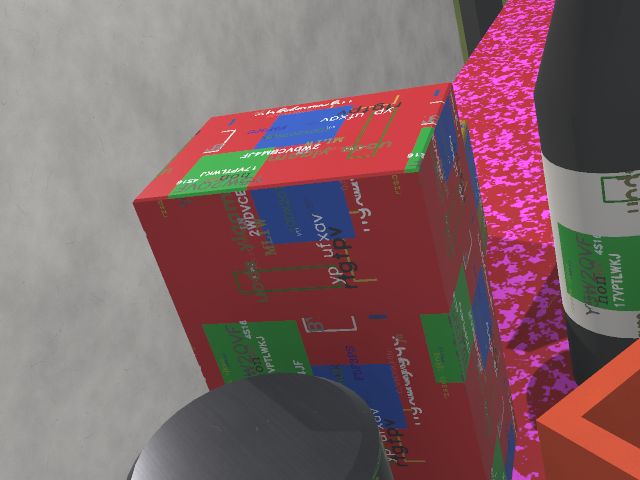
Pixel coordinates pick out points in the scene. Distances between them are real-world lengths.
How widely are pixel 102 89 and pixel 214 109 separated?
158 millimetres

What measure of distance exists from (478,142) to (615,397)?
0.387m

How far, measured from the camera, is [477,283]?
303 mm

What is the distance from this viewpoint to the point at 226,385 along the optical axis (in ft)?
0.844

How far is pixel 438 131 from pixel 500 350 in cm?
11.5

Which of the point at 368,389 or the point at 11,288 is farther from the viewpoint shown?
the point at 11,288

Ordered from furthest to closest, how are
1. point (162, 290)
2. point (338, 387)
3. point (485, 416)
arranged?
1. point (162, 290)
2. point (485, 416)
3. point (338, 387)

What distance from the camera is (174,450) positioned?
0.237 m

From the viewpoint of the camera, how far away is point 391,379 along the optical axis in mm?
278

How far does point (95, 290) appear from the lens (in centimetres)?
66.0

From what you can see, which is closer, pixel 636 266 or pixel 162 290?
pixel 636 266

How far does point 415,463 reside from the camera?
0.296 metres

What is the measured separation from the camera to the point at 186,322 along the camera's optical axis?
0.951 feet

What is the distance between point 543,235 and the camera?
1.618 feet

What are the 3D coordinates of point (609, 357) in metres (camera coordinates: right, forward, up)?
(0.120, 0.345, -0.049)

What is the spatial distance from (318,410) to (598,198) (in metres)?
0.141

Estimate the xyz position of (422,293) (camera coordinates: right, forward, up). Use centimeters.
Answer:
(3.1, 25.6, -1.6)
